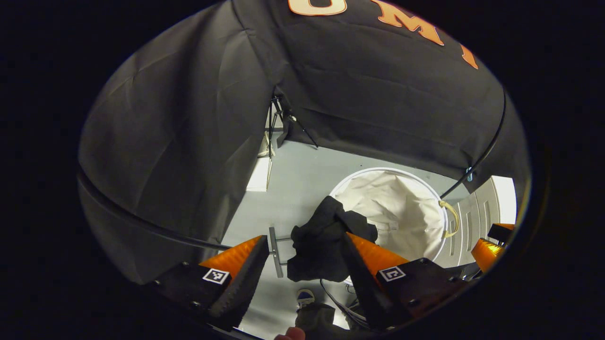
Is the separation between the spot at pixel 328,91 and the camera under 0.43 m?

no

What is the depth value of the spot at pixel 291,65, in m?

About 0.584 m from the camera.

